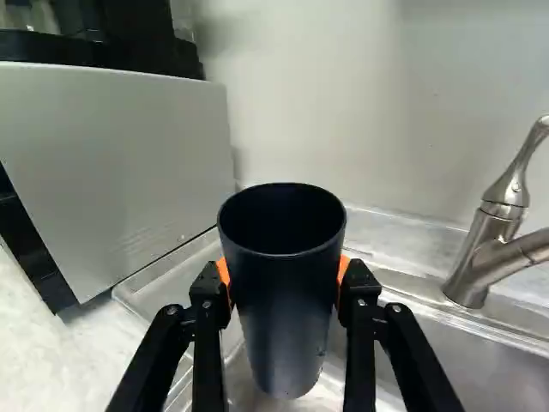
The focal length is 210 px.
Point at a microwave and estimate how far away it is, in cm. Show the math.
Location: (112, 172)
Opposite edges: (117, 70), (117, 281)
Apparent size = 281 - 70 = 211 px
Actual size: about 30.3 cm
Distance = focal length * actual size / apparent size = 210 * 30.3 / 211 = 30.2 cm
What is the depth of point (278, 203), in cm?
16.8
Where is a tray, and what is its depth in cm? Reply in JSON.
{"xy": [164, 260], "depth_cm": 38.5}
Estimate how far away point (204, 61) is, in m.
0.50
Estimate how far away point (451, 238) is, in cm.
36.8
